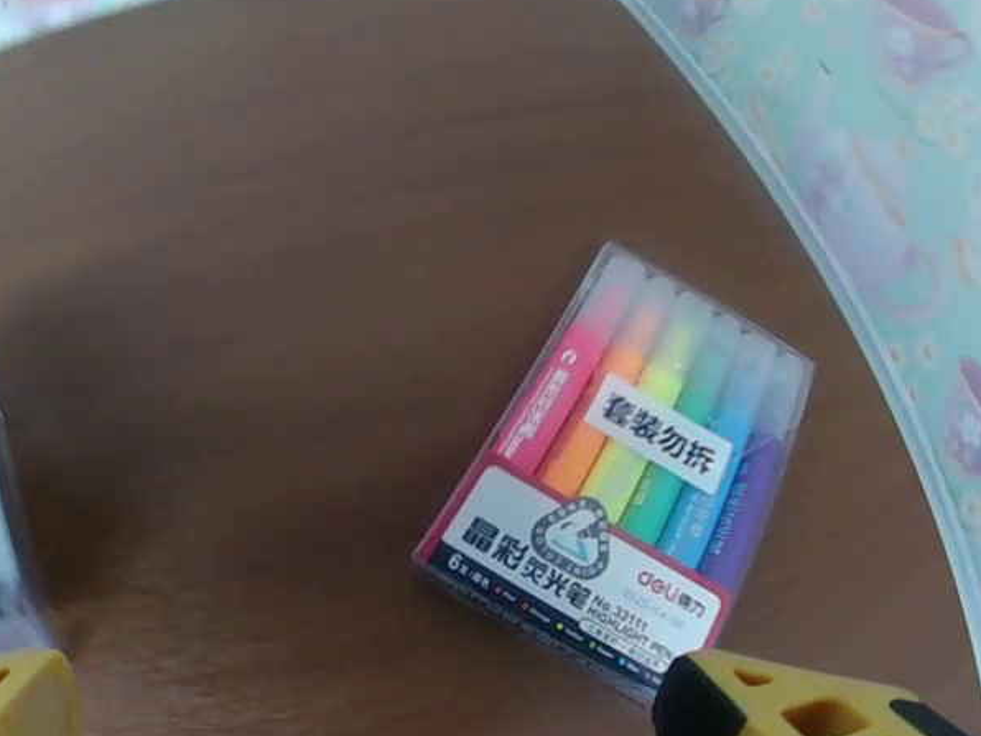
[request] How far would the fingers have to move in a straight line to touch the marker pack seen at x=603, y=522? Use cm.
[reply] Around 12.2 cm, I'd say.
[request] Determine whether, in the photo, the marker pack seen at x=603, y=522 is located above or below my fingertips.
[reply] The marker pack seen at x=603, y=522 appears above the fingertips in the photo.
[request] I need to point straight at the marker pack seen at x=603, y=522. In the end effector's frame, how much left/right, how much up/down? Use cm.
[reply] It's 6.0 cm right and 5.4 cm down.
